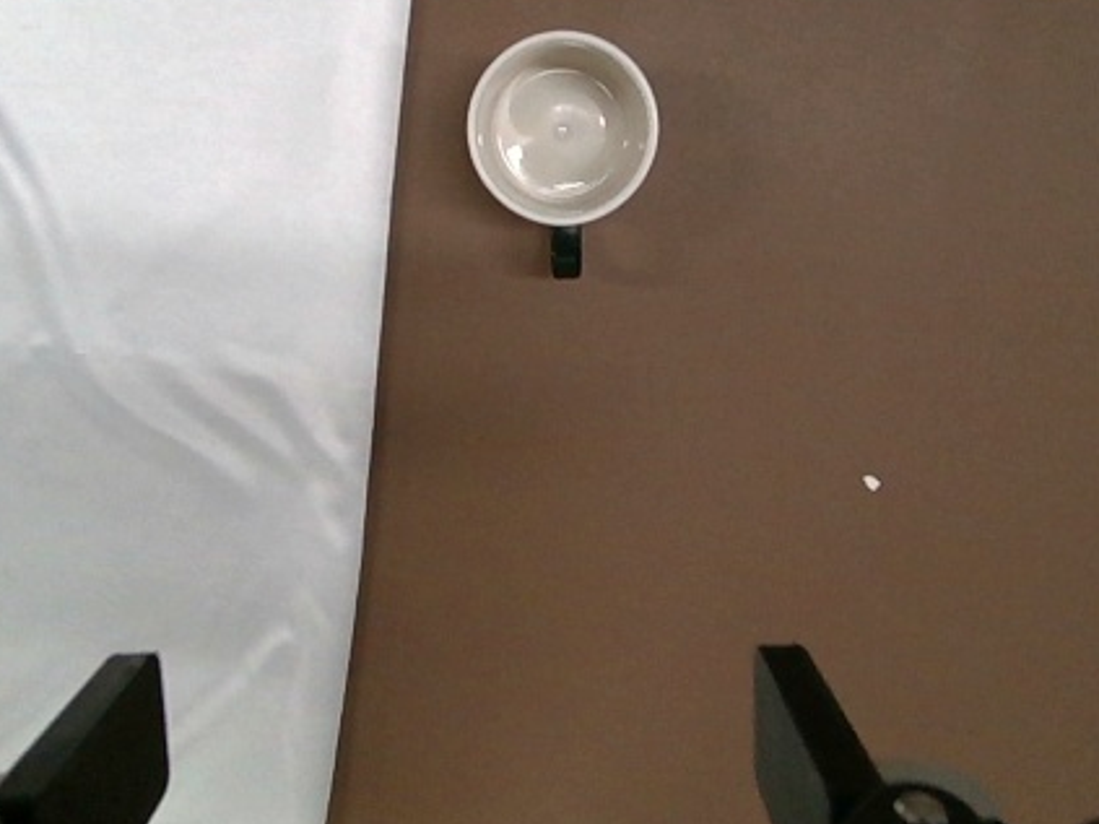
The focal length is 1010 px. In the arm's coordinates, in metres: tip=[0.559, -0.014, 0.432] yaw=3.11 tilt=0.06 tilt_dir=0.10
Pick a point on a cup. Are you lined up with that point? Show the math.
Cup: pixel (565, 123)
Going straight down, the gripper lands at: (544, 307)
Error right in the picture ≈ 0.013 m
Error up in the picture ≈ 0.107 m
Picture right, in the arm's axes = (cos(yaw), sin(yaw)) = (cos(3.11), sin(3.11)) = (-1.000, 0.032)
Picture up, in the arm's axes = (-sin(yaw), cos(yaw)) = (-0.032, -1.000)
Move = error right * picture right + error up * picture up = 0.013 * (-1.000, 0.032) + 0.107 * (-0.032, -1.000) = (-0.016, -0.107) m
Target = tip + move = (0.559, -0.014) + (-0.016, -0.107) = (0.543, -0.121) m
Distance to move = sqrt((-0.016)^2 + (-0.107)^2) = 0.108 m
Lined up (within 0.02 m)? 0.108 >= 0.02, so no
